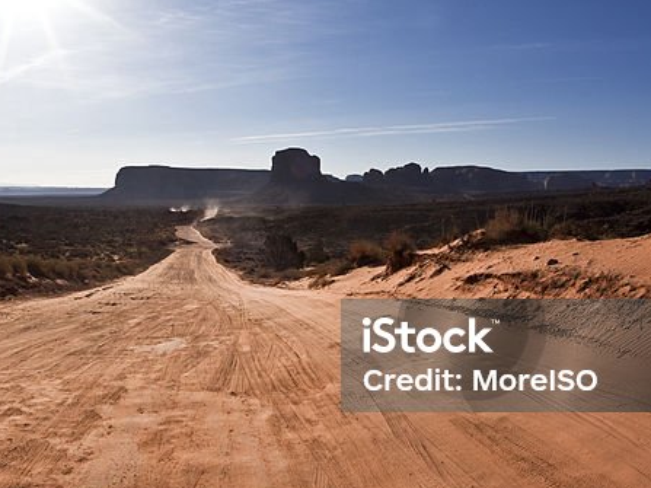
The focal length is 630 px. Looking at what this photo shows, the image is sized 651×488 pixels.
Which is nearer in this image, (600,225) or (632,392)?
(632,392)

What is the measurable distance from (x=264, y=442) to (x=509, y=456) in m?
2.01

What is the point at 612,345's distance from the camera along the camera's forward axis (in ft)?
29.9

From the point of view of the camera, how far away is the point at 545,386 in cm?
794

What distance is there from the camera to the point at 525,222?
54.4 ft

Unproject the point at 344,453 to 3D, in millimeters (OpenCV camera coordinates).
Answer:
(85, 1760, 5694)

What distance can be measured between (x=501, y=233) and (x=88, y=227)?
44963mm

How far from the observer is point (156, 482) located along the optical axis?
481 centimetres

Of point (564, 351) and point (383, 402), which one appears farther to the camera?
point (564, 351)

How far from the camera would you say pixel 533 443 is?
20.0ft

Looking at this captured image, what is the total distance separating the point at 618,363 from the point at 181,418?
5.42 metres

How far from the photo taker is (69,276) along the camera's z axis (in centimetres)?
2157

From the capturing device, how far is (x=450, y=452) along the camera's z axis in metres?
5.82

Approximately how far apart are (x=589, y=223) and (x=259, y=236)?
145ft

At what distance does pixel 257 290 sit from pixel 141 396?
42.6 feet

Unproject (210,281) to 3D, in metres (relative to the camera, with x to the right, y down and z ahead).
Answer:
(-4.40, 1.39, 23.20)

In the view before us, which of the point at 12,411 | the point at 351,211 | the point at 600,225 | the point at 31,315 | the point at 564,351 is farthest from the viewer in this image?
the point at 351,211

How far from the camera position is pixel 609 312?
980 centimetres

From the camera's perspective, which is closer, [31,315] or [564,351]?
[564,351]

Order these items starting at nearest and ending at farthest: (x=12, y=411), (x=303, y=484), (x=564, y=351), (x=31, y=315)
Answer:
(x=303, y=484)
(x=12, y=411)
(x=564, y=351)
(x=31, y=315)

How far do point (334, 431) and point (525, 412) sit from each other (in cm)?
200

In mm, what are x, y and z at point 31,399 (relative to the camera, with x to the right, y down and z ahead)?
(-3278, 1740, 6670)

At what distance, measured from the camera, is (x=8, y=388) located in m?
7.07
